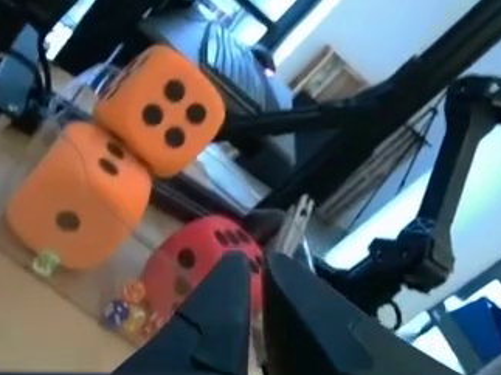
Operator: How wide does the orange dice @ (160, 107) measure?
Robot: My estimate is 8.8 cm.
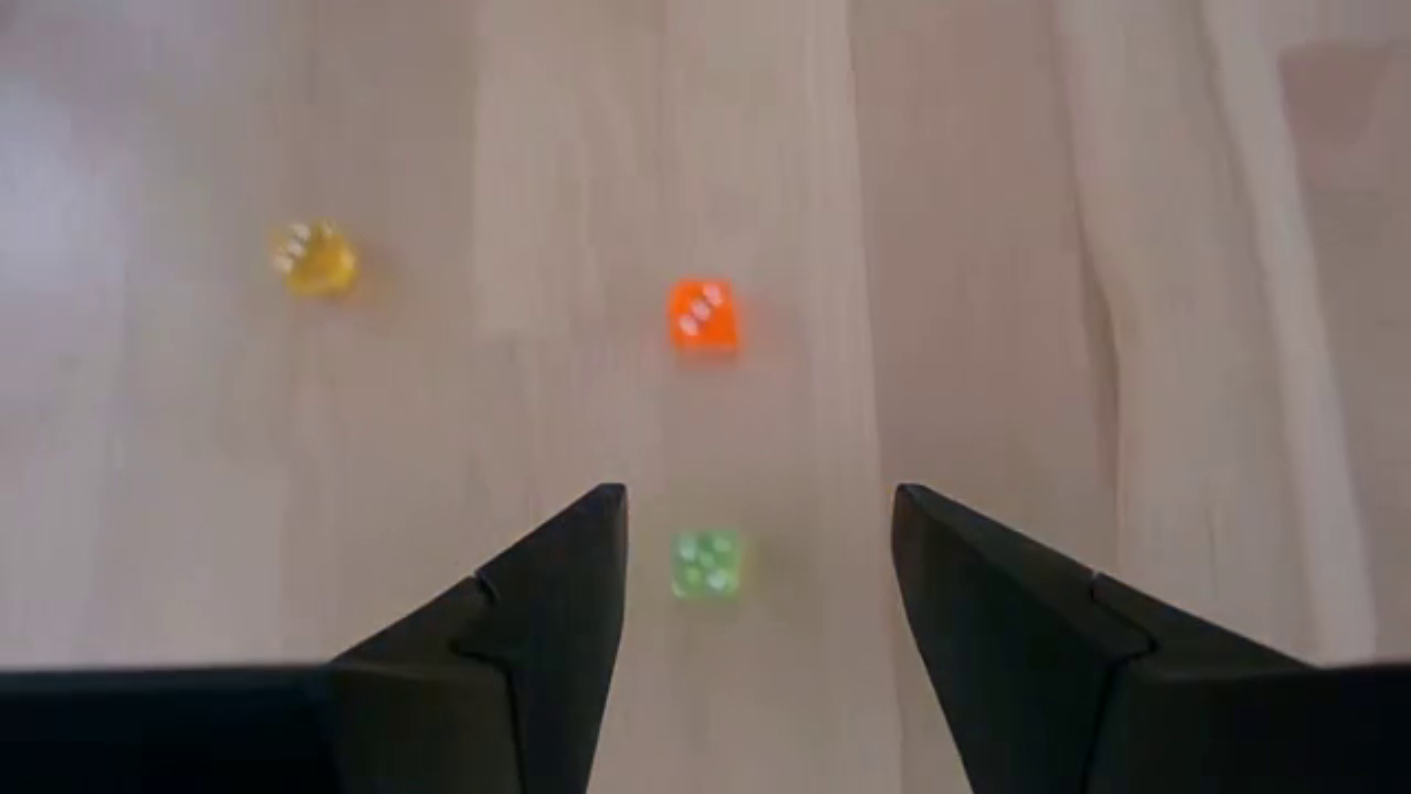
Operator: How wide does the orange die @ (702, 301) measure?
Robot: My estimate is 1.5 cm.
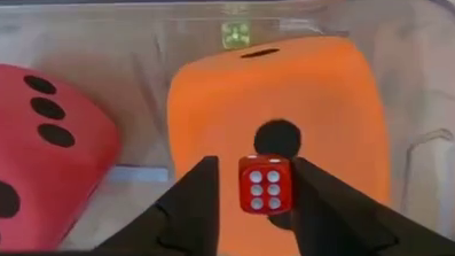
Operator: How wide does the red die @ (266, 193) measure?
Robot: My estimate is 1.3 cm.
